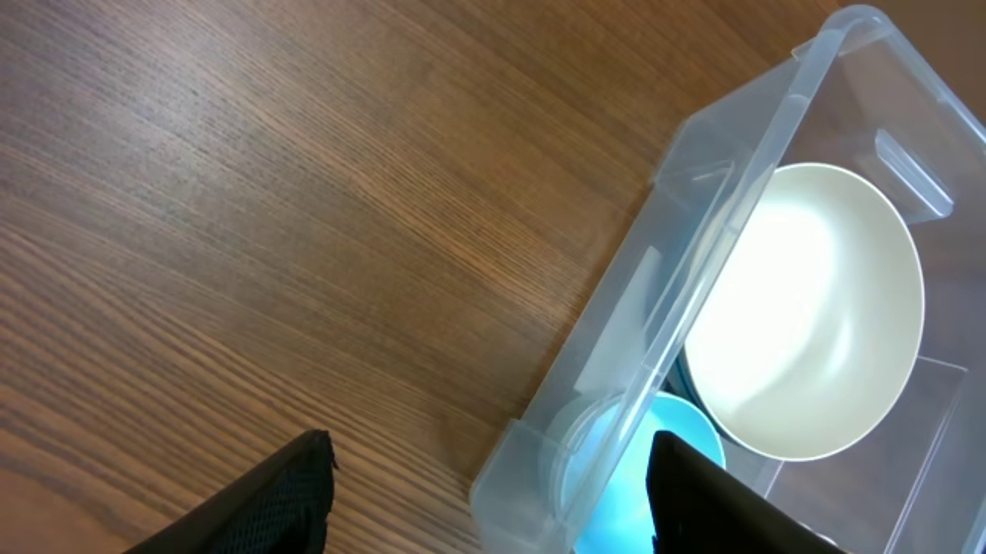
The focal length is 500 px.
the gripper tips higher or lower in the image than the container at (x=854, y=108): lower
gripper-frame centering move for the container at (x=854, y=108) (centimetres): 22.7 to the right / 3.1 up
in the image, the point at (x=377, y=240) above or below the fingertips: above
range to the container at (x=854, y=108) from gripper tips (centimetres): 34.4
